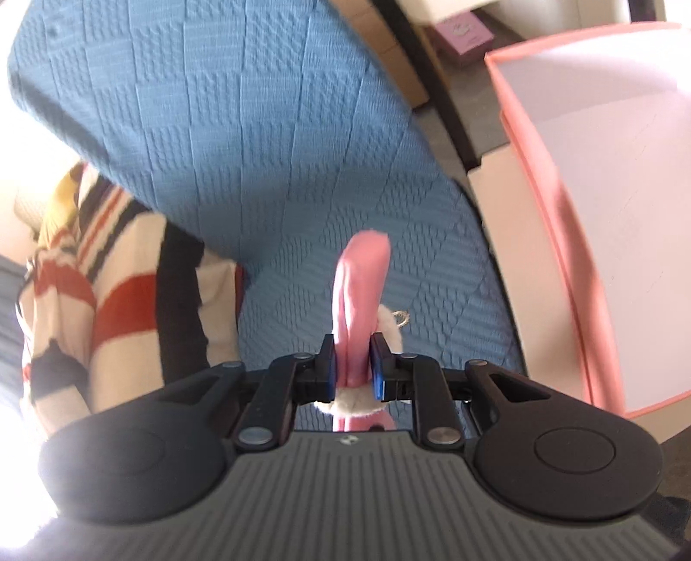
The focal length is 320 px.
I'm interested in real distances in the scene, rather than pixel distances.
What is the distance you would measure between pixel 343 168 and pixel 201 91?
7.22 inches

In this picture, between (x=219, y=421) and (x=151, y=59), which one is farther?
(x=151, y=59)

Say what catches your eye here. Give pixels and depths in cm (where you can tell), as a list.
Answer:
- striped cloth (108, 302): 39.1 cm
- fluffy band (389, 323)
- pink strap (360, 281): 12.4 cm

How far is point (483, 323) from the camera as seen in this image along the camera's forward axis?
0.886 feet

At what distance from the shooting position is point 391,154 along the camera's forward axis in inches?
13.73

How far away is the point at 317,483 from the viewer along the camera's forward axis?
45 mm

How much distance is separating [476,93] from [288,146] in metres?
0.809

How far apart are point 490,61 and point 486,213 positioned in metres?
0.158

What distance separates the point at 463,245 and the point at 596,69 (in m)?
0.254

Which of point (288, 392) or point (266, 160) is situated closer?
point (288, 392)

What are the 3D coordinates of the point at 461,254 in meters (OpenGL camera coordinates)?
(0.109, 0.019, -0.315)

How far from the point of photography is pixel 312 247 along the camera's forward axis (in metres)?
0.432

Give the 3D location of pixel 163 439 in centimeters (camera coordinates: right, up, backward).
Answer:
(-3.8, -3.3, -5.0)

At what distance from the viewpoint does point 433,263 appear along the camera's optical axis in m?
0.330

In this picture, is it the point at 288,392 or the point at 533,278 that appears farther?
the point at 533,278

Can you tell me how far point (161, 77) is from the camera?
0.768 feet

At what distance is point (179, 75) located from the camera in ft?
0.778

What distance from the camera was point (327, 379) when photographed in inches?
3.65
